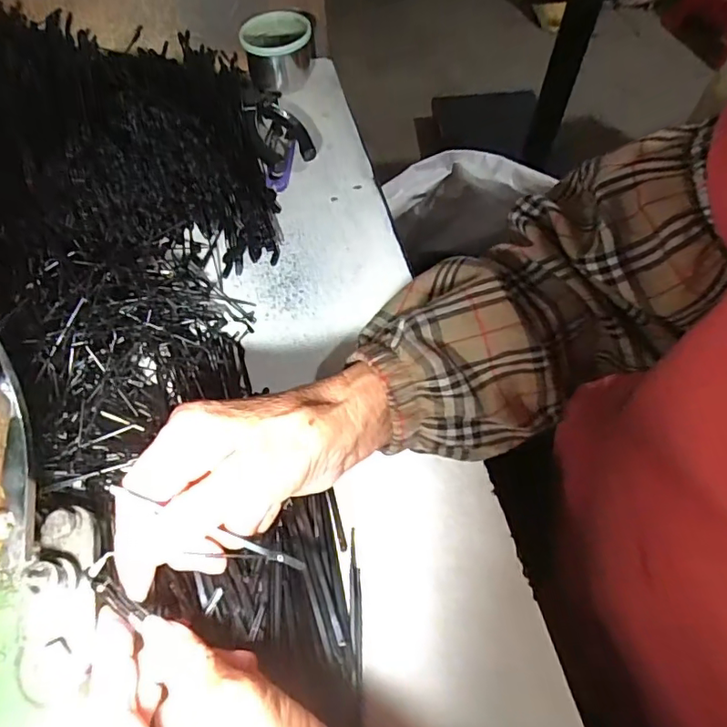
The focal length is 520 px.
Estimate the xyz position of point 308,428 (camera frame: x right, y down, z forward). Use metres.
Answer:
(-0.026, 0.029, 0.246)

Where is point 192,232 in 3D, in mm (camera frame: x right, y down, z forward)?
(-140, -108, 407)

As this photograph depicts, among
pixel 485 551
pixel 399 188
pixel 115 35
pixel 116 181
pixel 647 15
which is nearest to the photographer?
pixel 485 551

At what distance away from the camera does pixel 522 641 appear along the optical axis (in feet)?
0.930

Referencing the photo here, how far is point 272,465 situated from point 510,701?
0.527ft

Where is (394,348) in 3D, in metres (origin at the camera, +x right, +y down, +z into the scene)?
(0.015, -0.009, 0.279)

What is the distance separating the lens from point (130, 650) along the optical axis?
0.228 meters

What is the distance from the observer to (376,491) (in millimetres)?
309

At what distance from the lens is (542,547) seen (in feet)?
1.423

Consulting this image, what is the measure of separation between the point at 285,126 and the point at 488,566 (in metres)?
0.401

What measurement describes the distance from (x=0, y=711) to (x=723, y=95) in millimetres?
1561

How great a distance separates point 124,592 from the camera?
237 mm

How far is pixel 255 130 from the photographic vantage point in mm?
466

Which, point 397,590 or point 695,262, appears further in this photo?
point 397,590

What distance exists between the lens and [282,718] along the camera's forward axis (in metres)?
0.192

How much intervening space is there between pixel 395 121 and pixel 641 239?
1.583 metres

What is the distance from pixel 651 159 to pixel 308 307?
22.6cm

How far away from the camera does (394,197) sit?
0.814 m

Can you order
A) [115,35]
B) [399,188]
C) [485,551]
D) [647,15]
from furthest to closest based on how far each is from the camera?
[647,15] → [399,188] → [115,35] → [485,551]

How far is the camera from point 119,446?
1.070ft

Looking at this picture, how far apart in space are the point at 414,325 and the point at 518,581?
0.473 ft

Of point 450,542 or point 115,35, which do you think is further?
point 115,35

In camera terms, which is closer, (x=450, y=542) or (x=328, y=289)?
(x=450, y=542)
